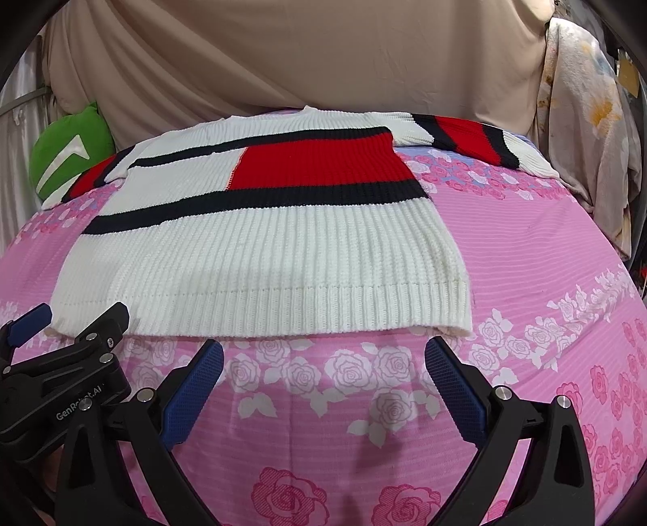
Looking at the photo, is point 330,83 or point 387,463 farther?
point 330,83

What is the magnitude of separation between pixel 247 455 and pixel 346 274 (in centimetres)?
13.9

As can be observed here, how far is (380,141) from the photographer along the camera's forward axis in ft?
1.130

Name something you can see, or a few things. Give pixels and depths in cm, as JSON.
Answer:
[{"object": "sweater", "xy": [283, 251], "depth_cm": 19.9}]

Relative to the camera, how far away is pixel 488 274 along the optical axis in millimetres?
206

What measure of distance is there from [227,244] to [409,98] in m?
0.628

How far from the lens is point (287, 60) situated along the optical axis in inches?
17.25

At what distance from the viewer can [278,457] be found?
106 mm

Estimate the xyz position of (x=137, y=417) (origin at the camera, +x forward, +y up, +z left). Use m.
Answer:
(0.050, -0.044, 0.056)

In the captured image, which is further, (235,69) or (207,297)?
(235,69)

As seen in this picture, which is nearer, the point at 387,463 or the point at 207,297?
the point at 387,463

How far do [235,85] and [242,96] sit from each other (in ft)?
0.123

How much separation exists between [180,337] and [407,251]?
188 millimetres

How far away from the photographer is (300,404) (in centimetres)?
13.0

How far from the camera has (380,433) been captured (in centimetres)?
11.8

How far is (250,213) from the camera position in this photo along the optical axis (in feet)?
0.759

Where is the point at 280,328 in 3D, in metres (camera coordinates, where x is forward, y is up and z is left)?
(0.160, -0.038, 0.029)

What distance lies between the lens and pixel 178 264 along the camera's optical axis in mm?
192
